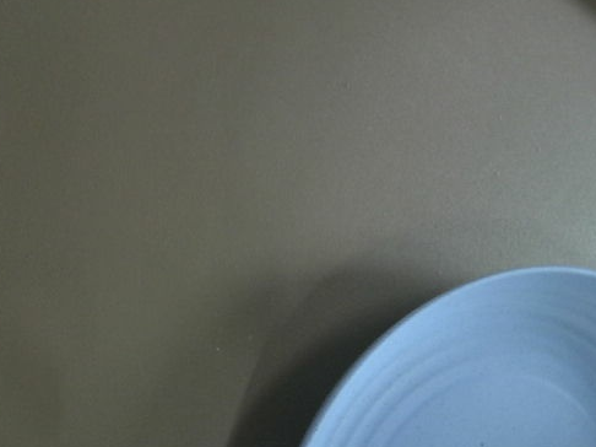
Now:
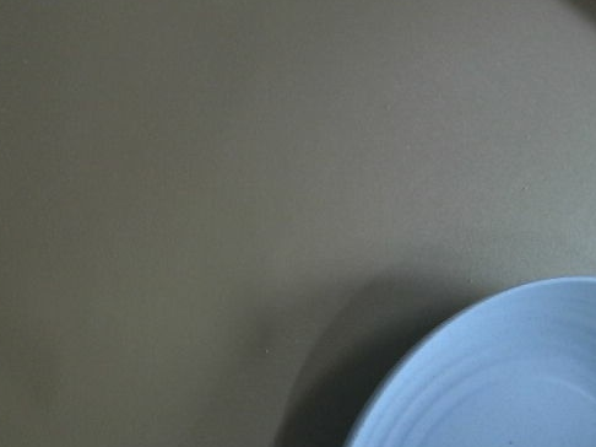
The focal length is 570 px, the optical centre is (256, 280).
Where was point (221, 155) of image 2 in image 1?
[165, 137]
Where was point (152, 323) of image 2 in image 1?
[90, 320]
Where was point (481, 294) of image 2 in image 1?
[449, 285]
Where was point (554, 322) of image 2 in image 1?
[528, 315]
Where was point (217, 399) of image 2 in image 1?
[163, 401]
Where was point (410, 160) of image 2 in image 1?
[373, 143]
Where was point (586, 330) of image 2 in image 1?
[562, 324]
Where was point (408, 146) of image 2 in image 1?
[371, 128]
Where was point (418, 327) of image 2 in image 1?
[383, 322]
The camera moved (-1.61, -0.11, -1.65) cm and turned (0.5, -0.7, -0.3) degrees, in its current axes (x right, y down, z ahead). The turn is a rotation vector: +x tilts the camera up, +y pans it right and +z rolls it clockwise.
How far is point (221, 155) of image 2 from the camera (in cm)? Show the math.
In image 1: (165, 137)
Lens distortion: small
With the camera's turn undone = (165, 137) rotated by (-0.5, 0.7, 0.3) degrees = (173, 142)
Shift in x = 173 - 221 = -48 px
Pixels from centre = 173 - 256 = -83 px
Depth = (focal length · move right - pixels from centre · move ahead) / shift = (570 · (-1.61) - (-83) · (-1.65)) / (-48) = (-917.7 - 136.95) / (-48) = -1054.65 / (-48) = 22.0 cm
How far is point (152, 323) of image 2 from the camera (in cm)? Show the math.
In image 1: (90, 320)
Lens distortion: small
With the camera's turn undone = (90, 320) rotated by (-0.5, 0.7, 0.3) degrees = (97, 324)
Shift in x = 97 - 152 = -55 px
Pixels from centre = 97 - 256 = -159 px
Depth = (focal length · move right - pixels from centre · move ahead) / shift = (570 · (-1.61) - (-159) · (-1.65)) / (-55) = (-917.7 - 262.35) / (-55) = -1180.05 / (-55) = 21.5 cm
